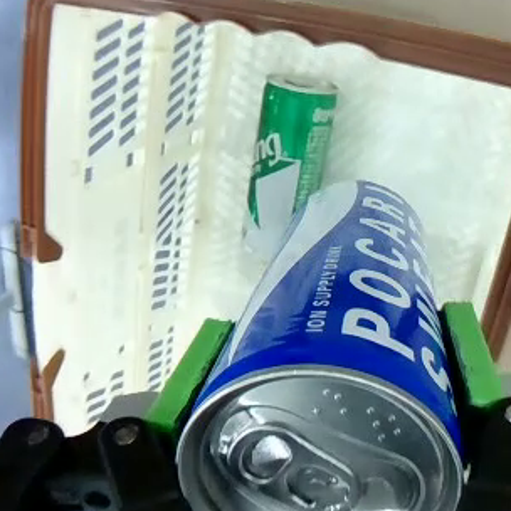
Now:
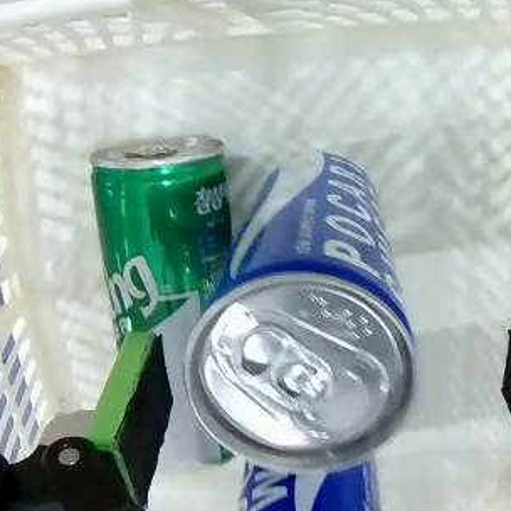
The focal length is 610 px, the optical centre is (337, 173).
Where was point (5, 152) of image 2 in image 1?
[217, 60]
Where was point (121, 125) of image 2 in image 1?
[288, 63]
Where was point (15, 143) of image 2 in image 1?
[225, 57]
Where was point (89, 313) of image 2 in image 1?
[238, 164]
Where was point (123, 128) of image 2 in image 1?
[288, 65]
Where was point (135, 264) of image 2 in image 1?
[273, 137]
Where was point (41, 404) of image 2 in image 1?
[190, 208]
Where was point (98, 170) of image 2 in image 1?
[268, 84]
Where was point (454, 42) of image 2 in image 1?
hidden
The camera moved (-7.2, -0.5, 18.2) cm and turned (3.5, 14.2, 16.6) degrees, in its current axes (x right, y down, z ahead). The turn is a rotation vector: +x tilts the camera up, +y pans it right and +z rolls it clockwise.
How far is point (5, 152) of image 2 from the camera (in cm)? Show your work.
Match in image 1: (217, 60)
Lens distortion: too large to triangulate
Depth by eye ≈ 24.3 cm
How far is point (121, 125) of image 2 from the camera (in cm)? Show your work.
Match in image 1: (288, 63)
Lens distortion: too large to triangulate
Depth by eye ≈ 24.6 cm
